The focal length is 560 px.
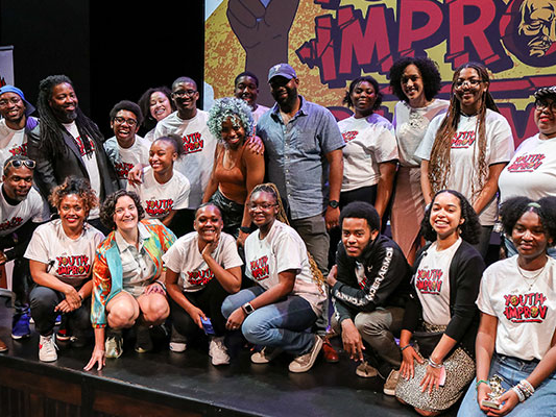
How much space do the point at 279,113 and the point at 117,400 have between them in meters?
2.00

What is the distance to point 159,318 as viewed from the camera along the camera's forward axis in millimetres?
3523

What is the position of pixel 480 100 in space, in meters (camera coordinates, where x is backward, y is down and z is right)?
(-3.20, -0.62, 1.16)

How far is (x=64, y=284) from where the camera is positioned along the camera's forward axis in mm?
3548

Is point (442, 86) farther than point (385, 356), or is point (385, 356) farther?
point (442, 86)

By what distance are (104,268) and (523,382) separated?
2.43 metres

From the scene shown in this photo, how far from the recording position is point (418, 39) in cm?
470

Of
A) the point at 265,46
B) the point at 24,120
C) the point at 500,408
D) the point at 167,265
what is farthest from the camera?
the point at 265,46

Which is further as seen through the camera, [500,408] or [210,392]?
[210,392]

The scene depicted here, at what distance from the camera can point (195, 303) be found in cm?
358

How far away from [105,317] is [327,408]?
4.98 feet

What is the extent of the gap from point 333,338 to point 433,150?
1452 millimetres

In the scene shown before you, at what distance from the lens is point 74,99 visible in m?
4.00

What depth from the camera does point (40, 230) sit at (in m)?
3.63

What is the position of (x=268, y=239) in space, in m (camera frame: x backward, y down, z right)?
(-3.31, 0.18, -0.06)

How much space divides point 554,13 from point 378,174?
6.06 ft

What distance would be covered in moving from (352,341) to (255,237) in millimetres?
872

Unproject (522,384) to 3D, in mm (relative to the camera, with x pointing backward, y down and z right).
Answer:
(-2321, 729, 1013)

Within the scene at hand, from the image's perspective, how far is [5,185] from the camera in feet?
12.2

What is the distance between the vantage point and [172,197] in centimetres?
391

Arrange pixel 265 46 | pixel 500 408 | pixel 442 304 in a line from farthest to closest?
1. pixel 265 46
2. pixel 442 304
3. pixel 500 408

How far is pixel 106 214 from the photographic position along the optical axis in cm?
362

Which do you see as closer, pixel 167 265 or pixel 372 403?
pixel 372 403
